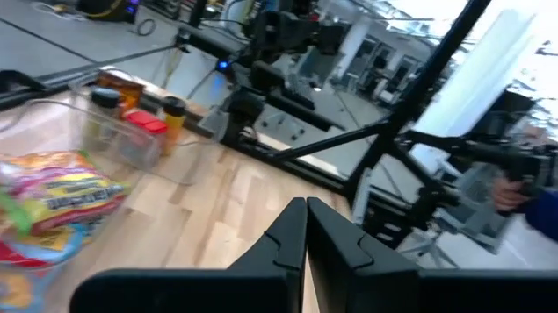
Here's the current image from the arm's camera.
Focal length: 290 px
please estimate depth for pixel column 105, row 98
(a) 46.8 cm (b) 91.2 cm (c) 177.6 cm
a
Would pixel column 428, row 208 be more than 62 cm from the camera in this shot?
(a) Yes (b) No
a
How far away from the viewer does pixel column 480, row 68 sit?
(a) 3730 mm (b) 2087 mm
a
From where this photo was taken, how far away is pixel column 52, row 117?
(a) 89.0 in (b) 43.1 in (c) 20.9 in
c
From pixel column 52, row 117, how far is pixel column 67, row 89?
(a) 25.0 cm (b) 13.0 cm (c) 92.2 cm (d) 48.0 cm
b
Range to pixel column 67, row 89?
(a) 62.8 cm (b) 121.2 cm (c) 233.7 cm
a
